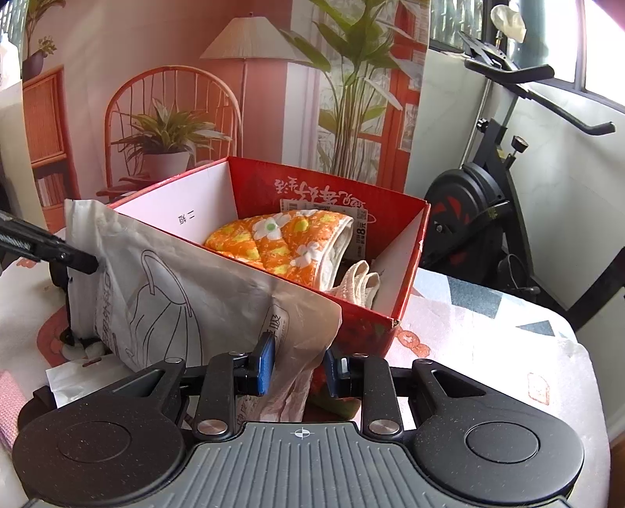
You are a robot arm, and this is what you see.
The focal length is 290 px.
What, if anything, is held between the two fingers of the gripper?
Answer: The gripper does not appear to be holding anything between its fingers.
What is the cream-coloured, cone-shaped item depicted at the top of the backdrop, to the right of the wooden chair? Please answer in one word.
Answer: Lampshade
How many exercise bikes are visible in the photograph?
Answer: One exercise bike
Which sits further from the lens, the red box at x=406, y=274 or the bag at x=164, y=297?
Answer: The red box is the more distant one.
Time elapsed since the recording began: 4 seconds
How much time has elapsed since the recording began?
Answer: A total of 4 seconds has elapsed since the recording began.
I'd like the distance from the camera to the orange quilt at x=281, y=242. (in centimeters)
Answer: That's 34.6 cm.
